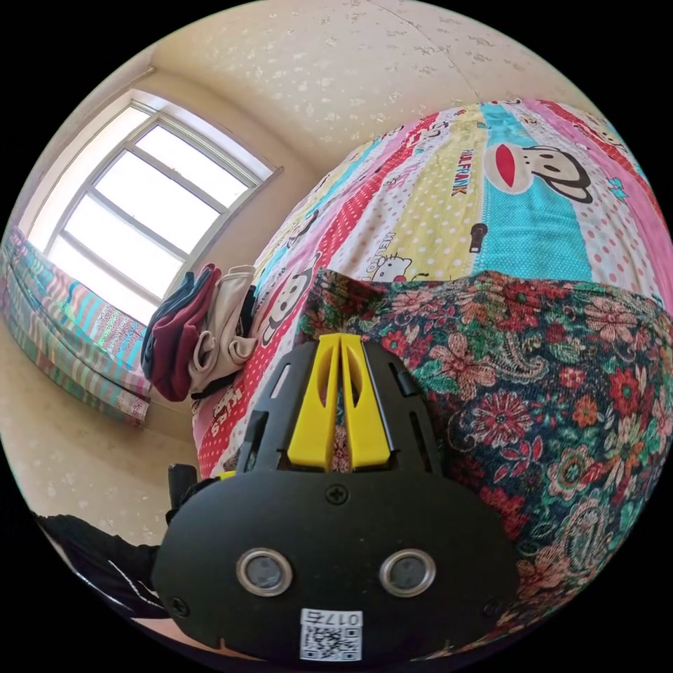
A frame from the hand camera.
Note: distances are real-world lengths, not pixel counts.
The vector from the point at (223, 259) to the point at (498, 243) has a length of 1455 millimetres.
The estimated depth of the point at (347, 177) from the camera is 673 millimetres.
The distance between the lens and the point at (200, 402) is 487 millimetres.
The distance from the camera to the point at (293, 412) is 72 millimetres.
